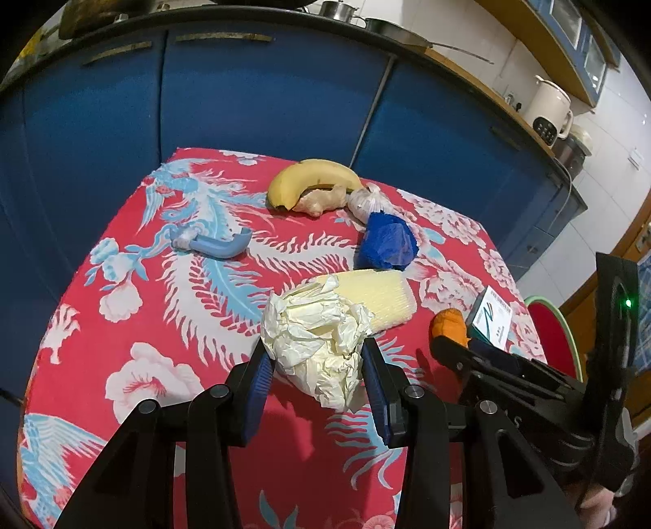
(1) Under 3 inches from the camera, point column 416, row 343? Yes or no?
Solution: No
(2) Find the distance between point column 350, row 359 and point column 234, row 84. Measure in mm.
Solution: Approx. 426 millimetres
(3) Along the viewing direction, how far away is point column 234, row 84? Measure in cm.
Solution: Approx. 30 centimetres
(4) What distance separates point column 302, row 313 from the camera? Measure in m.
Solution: Approx. 0.10 metres
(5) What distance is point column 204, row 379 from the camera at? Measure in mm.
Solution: Approx. 137 millimetres
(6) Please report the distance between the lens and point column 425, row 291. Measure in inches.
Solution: Approx. 10 inches
